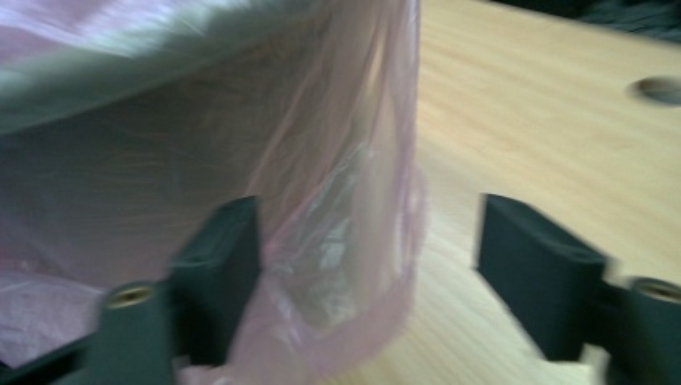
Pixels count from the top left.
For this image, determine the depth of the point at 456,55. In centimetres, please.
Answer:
42.5 centimetres
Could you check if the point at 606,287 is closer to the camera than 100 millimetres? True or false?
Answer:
True
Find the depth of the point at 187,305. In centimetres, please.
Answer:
6.7 centimetres
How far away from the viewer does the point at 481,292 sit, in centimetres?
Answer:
22.4 centimetres
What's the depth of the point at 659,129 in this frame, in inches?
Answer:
11.6 inches
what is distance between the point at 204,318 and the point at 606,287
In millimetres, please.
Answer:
77 millimetres
